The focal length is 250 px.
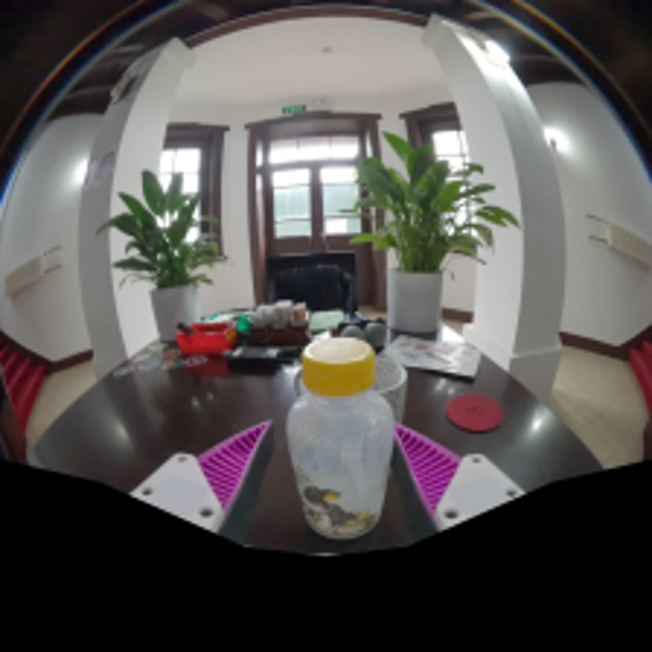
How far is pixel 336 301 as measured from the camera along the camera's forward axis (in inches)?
41.71

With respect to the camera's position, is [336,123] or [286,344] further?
[336,123]

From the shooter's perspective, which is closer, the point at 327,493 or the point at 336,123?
the point at 327,493

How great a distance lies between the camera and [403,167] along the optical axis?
2900mm

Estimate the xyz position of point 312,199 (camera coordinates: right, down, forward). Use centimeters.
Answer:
(-20.6, -184.8, 342.3)

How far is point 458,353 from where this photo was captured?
0.487 metres

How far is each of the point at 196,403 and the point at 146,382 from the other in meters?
0.170

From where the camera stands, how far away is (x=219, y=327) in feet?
2.013

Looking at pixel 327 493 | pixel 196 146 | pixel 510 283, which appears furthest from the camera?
pixel 196 146

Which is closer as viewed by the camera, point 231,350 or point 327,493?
point 327,493

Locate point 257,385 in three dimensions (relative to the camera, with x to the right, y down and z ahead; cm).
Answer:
(-12.1, 10.5, 42.5)

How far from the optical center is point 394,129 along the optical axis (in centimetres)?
270.3

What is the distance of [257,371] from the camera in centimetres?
48.1

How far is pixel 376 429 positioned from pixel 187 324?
0.696 metres

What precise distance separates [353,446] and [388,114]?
407.6 cm

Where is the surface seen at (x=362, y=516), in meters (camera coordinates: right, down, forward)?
(0.025, 0.137, 0.142)

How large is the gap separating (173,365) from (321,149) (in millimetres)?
3821

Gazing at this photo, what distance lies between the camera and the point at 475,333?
1342 millimetres

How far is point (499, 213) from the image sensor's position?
19.99 inches

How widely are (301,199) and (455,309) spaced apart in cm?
268.9

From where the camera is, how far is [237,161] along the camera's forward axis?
2971 millimetres

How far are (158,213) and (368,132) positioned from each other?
3.415 meters

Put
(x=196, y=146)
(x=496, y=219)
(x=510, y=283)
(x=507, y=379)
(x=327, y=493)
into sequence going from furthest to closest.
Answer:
(x=196, y=146)
(x=510, y=283)
(x=496, y=219)
(x=507, y=379)
(x=327, y=493)
